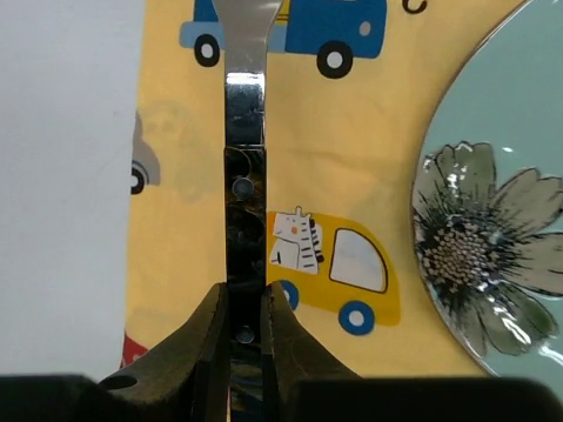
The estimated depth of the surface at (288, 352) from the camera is 8.9 centimetres.
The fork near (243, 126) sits 13.4 centimetres from the camera.
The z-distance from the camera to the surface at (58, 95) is 31.0 centimetres.
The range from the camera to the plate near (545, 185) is 20.6 centimetres.
